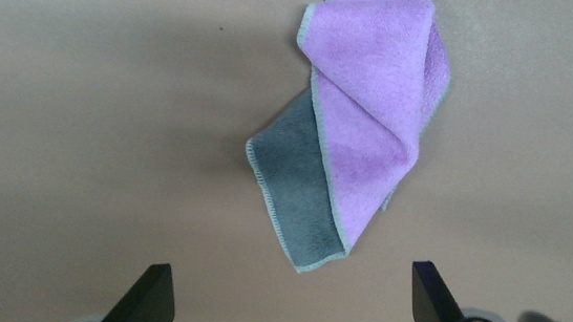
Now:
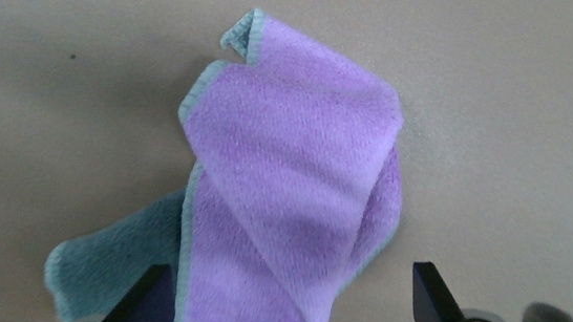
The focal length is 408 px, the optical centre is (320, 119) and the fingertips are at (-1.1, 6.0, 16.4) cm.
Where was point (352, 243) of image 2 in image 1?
[422, 94]
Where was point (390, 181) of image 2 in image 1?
[438, 51]
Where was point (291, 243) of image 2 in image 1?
[384, 99]
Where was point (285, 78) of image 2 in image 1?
[354, 1]
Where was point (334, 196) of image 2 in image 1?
[403, 64]
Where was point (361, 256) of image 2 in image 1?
[430, 104]
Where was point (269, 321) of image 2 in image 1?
[382, 156]
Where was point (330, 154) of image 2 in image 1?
[394, 39]
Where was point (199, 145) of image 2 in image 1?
[315, 56]
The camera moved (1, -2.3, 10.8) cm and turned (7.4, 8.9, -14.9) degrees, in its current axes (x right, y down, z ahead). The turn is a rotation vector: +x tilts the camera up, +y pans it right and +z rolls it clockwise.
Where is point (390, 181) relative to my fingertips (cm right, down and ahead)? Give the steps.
Same point in image 1: (438, 51)
Lens distortion: small
Corrected for the turn = (438, 51) rotated by (-7.4, -8.9, 14.9) degrees = (378, 128)
Disparity in y = 128 − 181 = -53 px
Pixels from centre = 128 − 119 = 9 px
Depth = (focal length × move down − pixels from centre × move ahead) ÷ disparity = (408 × (-2.3) − 9 × 10.8) ÷ (-53) = (-938.4 − 97.2) ÷ (-53) = -1035.6 ÷ (-53) = 19.5 cm
Right of the camera = (x − centre x) × depth ÷ focal length = (390 − 320) × 19.5 ÷ 408 = 3.3 cm
Down from the camera = (y − centre y) × depth ÷ focal length = (181 − 119) × 19.5 ÷ 408 = 3.0 cm
Offset = (right, down, depth) − fingertips = (3.3, 3.0, 19.5) − (-1.1, 6.0, 16.4) = (4.4, -3.0, 3.1) cm
If I closed now, would that point be between the fingertips? no
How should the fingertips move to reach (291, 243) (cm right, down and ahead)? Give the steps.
Same point in image 1: (384, 99)
Lens distortion: small
Corrected for the turn = (384, 99) rotated by (-7.4, -8.9, 14.9) degrees = (317, 160)
Disparity in y = 160 − 243 = -83 px
Pixels from centre = 160 − 119 = 41 px
Depth = (focal length × move down − pixels from centre × move ahead) ÷ disparity = (408 × (-2.3) − 41 × 10.8) ÷ (-83) = (-938.4 − 442.8) ÷ (-83) = -1381.2 ÷ (-83) = 16.6 cm
Right of the camera = (x − centre x) × depth ÷ focal length = (291 − 320) × 16.6 ÷ 408 = -1.2 cm
Down from the camera = (y − centre y) × depth ÷ focal length = (243 − 119) × 16.6 ÷ 408 = 5.0 cm
Offset = (right, down, depth) − fingertips = (-1.2, 5.0, 16.6) − (-1.1, 6.0, 16.4) = (-0.1, -1.0, 0.2) cm
If I closed now, would that point be between the fingertips? yes
